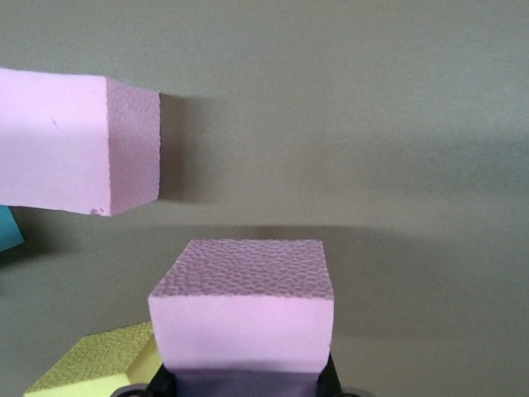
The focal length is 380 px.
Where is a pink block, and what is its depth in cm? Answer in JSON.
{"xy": [66, 142], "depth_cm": 16.5}
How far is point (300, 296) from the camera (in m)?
0.12
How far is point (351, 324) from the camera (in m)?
0.24
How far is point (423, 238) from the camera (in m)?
0.22
